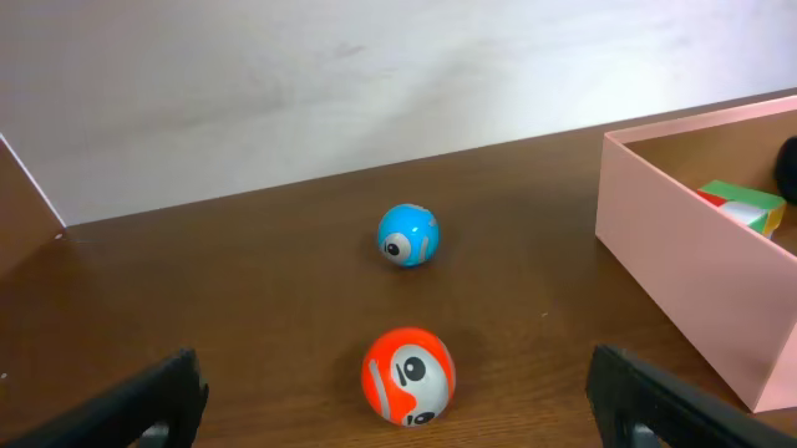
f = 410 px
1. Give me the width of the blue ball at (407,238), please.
approx. 5.7 centimetres
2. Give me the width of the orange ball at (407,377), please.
approx. 5.5 centimetres
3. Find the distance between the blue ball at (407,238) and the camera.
approx. 36.5 centimetres
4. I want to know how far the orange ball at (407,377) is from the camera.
approx. 22.5 centimetres
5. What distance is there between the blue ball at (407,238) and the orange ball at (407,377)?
approx. 15.8 centimetres
